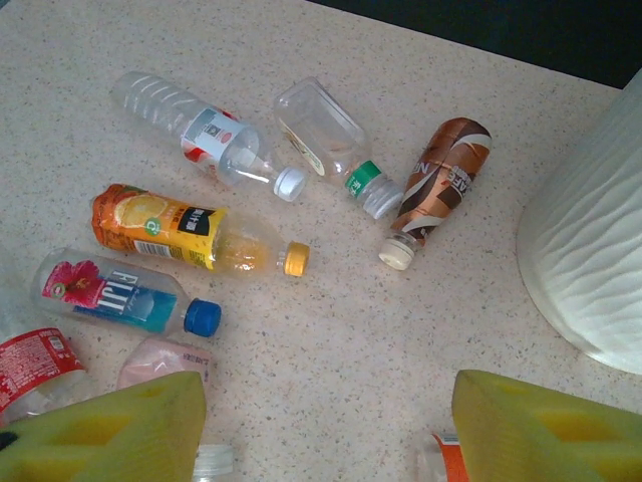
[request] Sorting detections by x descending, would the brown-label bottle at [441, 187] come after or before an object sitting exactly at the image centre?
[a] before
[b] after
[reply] [a] before
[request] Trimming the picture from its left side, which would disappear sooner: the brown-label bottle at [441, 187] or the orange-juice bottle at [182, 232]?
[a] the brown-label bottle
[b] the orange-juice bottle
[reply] [b] the orange-juice bottle
